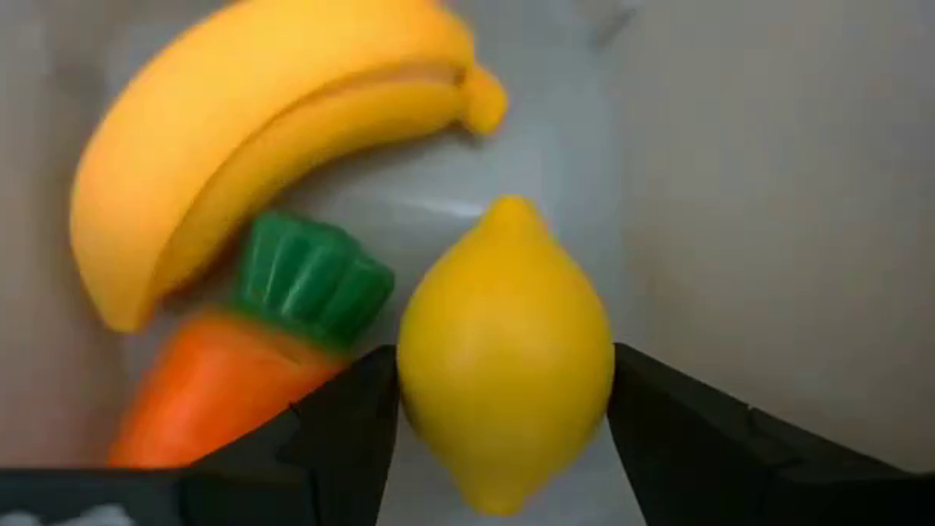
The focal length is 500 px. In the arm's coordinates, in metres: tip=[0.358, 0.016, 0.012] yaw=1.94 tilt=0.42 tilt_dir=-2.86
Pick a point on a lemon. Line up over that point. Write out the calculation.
Lemon: at (506, 369)
Going straight down, the gripper lands at: (500, 364)
Offset right in the image ≈ -0.002 m
Offset up in the image ≈ 0.002 m
Image right, in the arm's axes = (cos(yaw), sin(yaw)) = (cos(1.94), sin(1.94)) = (-0.361, 0.933)
Image up, in the arm's axes = (-sin(yaw), cos(yaw)) = (-0.933, -0.361)
Move = offset right × image right + offset up × image up = -0.002 × (-0.361, 0.933) + 0.002 × (-0.933, -0.361) = (-0.001, -0.003) m
Goal = tip + move = (0.358, 0.016) + (-0.001, -0.003) = (0.357, 0.013) m
Distance to move = √((-0.001)² + (-0.003)²) = 0.003 m
Lined up to begin with (within 0.02 m)? 0.003 < 0.02, so yes
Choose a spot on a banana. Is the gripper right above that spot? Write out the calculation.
Banana: at (249, 114)
Going straight down, the gripper lands at: (500, 364)
Offset right in the image ≈ -0.048 m
Offset up in the image ≈ 0.046 m
Image right, in the arm's axes = (cos(yaw), sin(yaw)) = (cos(1.94), sin(1.94)) = (-0.361, 0.933)
Image up, in the arm's axes = (-sin(yaw), cos(yaw)) = (-0.933, -0.361)
Move = offset right × image right + offset up × image up = -0.048 × (-0.361, 0.933) + 0.046 × (-0.933, -0.361) = (-0.026, -0.061) m
Goal = tip + move = (0.358, 0.016) + (-0.026, -0.061) = (0.332, -0.045) m
Distance to move = √((-0.026)² + (-0.061)²) = 0.066 m
Lined up (within 0.02 m)? 0.066 ≥ 0.02, so no
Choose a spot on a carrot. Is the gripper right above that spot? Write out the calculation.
Carrot: at (220, 383)
Going straight down, the gripper lands at: (500, 364)
Offset right in the image ≈ -0.052 m
Offset up in the image ≈ -0.002 m
Image right, in the arm's axes = (cos(yaw), sin(yaw)) = (cos(1.94), sin(1.94)) = (-0.361, 0.933)
Image up, in the arm's axes = (-sin(yaw), cos(yaw)) = (-0.933, -0.361)
Move = offset right × image right + offset up × image up = -0.052 × (-0.361, 0.933) + (-0.002) × (-0.933, -0.361) = (0.021, -0.048) m
Goal = tip + move = (0.358, 0.016) + (0.021, -0.048) = (0.379, -0.032) m
Distance to move = √(0.021² + (-0.048)²) = 0.052 m
Lined up (within 0.02 m)? 0.052 ≥ 0.02, so no
